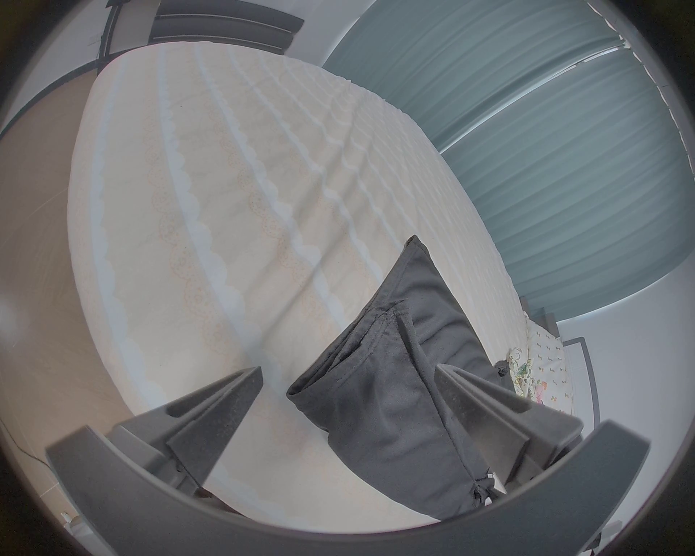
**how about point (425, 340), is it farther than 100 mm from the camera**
Yes.

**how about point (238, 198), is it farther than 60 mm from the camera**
Yes.

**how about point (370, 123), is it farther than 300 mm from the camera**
Yes.

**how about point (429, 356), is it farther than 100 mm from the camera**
Yes.

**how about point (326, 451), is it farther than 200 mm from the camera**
No.

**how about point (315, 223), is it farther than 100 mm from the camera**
Yes.

